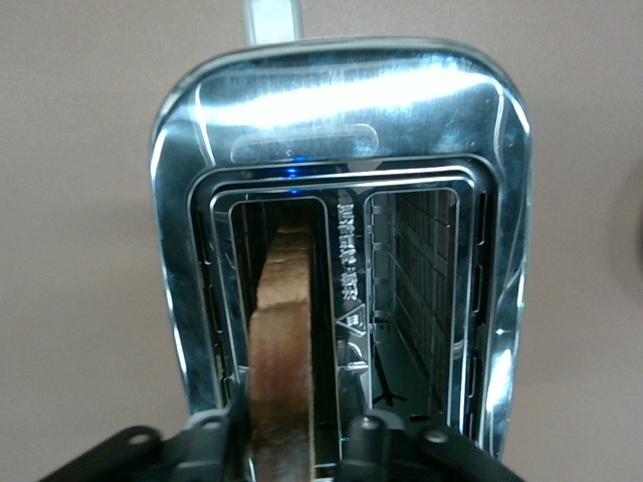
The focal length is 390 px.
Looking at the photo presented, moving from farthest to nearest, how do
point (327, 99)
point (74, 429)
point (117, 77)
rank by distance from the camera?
point (74, 429)
point (117, 77)
point (327, 99)

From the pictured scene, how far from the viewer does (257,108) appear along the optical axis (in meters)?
0.136

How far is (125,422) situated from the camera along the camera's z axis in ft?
1.268

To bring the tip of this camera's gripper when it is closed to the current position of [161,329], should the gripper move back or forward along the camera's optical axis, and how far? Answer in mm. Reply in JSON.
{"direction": "forward", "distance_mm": 194}

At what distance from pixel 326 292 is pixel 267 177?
0.173 ft

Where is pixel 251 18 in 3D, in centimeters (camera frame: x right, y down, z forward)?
(-3.3, -10.2, 17.3)

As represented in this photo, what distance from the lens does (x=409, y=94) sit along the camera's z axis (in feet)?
0.450

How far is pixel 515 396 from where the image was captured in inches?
15.89

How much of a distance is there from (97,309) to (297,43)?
1.035ft

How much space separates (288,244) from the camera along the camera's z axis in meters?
0.164

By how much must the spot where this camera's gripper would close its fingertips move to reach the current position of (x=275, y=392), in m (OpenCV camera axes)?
(-0.004, -0.018, -0.048)

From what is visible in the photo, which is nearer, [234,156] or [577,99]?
[234,156]

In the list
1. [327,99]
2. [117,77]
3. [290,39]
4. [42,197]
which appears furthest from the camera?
[42,197]

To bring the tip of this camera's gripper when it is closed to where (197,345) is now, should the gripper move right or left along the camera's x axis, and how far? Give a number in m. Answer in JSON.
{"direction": "left", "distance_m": 0.043}

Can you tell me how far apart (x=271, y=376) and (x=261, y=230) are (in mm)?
69

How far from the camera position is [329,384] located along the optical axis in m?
0.173

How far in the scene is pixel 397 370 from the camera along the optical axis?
25.9cm

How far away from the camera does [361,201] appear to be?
149 millimetres

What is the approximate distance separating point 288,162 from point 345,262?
0.045m

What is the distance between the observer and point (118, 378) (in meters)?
0.371

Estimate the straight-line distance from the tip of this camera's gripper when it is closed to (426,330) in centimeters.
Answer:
8.4

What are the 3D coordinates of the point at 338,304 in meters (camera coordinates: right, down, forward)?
(0.005, 0.024, 0.160)

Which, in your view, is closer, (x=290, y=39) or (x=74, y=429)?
(x=290, y=39)

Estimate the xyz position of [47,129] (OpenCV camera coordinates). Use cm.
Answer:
(-21.7, -9.1, 30.3)

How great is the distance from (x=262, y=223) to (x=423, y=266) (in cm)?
9.3

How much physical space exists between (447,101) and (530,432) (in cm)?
41.9

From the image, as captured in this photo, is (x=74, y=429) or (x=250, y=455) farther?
(x=74, y=429)
